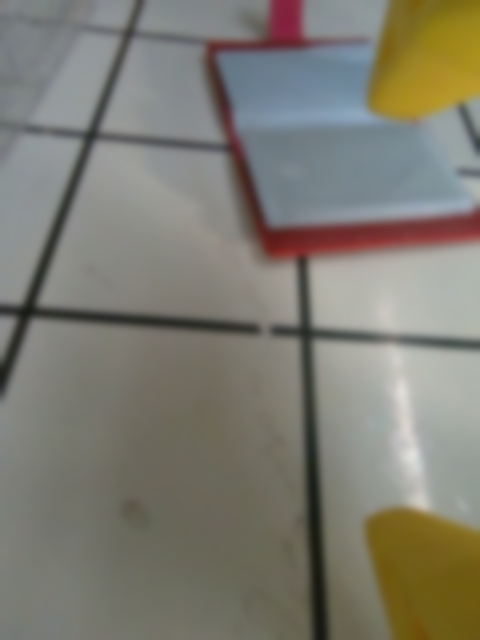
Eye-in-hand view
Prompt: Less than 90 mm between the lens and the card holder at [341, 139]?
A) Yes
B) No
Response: B

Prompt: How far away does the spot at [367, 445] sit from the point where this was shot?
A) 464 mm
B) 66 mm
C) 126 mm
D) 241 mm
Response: C

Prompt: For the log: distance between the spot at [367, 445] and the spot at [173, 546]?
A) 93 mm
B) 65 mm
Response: B

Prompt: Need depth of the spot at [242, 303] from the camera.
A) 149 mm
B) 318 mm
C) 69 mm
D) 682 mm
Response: A

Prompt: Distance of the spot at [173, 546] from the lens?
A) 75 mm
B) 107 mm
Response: B

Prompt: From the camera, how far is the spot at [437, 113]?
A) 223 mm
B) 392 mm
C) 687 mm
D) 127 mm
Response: A

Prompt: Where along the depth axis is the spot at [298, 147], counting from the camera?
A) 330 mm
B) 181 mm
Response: B

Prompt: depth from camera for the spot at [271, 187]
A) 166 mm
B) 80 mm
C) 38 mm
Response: A

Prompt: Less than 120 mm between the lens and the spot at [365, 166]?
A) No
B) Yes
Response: A

